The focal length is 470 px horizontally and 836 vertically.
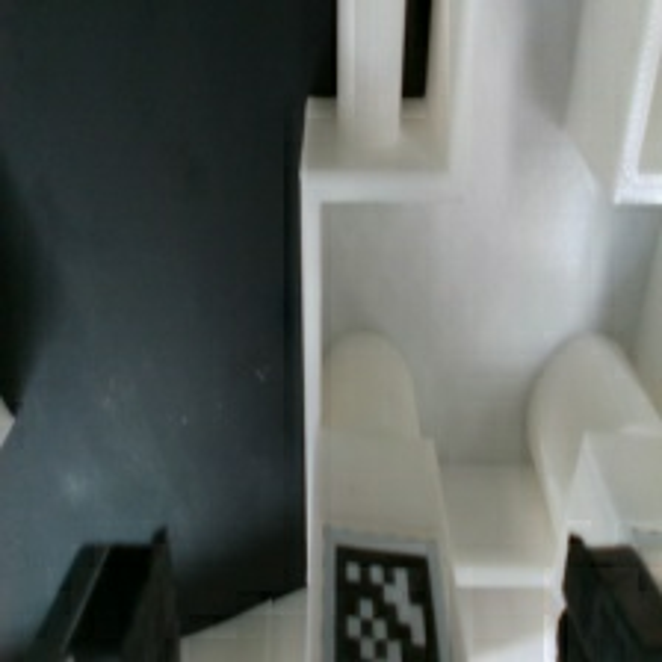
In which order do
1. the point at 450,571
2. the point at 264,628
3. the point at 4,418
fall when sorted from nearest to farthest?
the point at 450,571 < the point at 4,418 < the point at 264,628

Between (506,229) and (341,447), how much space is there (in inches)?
2.34

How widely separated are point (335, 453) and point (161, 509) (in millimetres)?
83

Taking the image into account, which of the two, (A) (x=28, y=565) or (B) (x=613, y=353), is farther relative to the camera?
(A) (x=28, y=565)

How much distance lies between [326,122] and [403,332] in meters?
0.047

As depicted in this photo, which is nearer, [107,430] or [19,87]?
[19,87]

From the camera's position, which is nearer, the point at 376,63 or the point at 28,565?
the point at 376,63

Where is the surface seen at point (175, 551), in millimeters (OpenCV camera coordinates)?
(-59, 47, 172)

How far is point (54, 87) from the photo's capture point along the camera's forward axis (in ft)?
0.401

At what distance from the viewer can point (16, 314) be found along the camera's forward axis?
0.142 meters

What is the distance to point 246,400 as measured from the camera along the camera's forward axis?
0.499 feet

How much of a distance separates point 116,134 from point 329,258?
0.060 m

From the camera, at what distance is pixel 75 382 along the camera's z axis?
0.492ft

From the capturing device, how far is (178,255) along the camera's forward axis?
137 millimetres

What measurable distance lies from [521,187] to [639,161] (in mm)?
32

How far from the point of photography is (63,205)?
13.2 cm

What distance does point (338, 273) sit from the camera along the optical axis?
0.446ft

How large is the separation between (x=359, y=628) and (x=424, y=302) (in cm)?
6.5

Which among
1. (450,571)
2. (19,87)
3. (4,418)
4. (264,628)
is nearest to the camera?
(450,571)

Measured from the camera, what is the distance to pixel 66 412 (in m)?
0.153

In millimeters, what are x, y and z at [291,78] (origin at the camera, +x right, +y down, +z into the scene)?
(-12, -36, 122)

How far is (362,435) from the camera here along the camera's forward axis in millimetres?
118

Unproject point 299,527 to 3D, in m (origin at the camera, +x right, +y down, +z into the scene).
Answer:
(-0.013, 0.041, 0.169)
